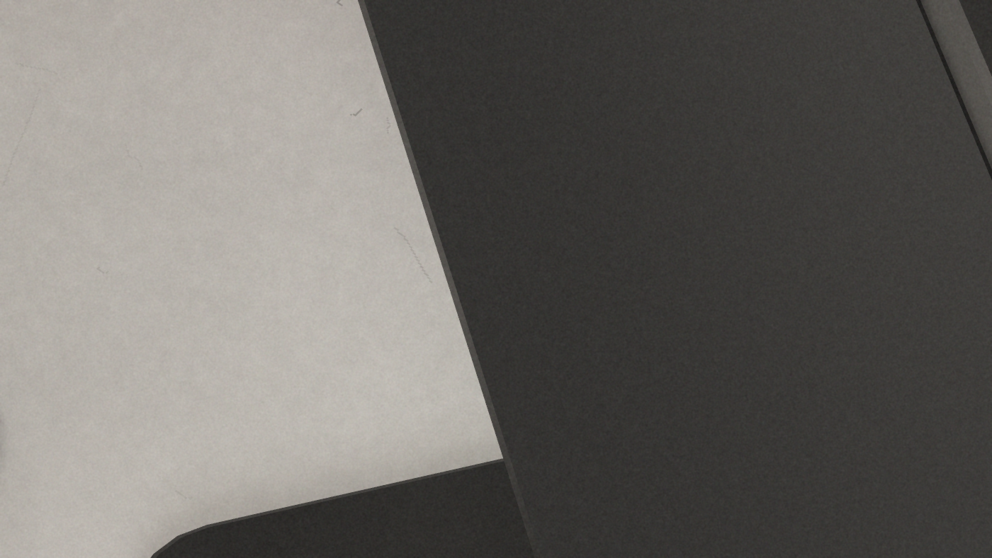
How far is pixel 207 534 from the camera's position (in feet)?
3.137

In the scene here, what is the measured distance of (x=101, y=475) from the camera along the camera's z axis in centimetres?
97.7

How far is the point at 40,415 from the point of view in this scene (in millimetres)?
987

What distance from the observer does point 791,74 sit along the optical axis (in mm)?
500

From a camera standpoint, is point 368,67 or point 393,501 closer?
point 393,501

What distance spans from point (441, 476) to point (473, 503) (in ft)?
0.038

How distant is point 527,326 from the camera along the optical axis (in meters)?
0.748

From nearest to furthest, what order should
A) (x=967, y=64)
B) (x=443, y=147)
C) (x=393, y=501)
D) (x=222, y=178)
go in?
(x=967, y=64) → (x=443, y=147) → (x=393, y=501) → (x=222, y=178)

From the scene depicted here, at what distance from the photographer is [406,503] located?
96.2 centimetres

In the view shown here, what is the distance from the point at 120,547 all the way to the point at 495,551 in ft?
0.318

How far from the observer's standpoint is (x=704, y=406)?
0.599 meters

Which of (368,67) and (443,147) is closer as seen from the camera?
(443,147)

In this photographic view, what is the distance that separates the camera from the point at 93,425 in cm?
98.5

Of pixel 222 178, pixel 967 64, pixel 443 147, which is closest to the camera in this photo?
pixel 967 64

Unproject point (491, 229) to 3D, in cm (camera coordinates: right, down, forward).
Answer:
(-0.1, -1.0, 76.6)

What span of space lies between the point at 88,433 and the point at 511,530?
116 mm

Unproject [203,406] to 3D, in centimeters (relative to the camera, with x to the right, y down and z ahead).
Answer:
(-7.7, 3.4, 98.9)

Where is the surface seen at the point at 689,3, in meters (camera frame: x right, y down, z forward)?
(0.028, -0.040, 0.549)

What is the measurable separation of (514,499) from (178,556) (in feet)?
0.286

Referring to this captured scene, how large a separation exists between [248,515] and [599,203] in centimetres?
34.1

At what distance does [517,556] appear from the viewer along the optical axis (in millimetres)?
954

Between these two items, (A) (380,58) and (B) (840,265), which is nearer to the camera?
(B) (840,265)

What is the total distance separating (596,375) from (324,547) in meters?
0.281
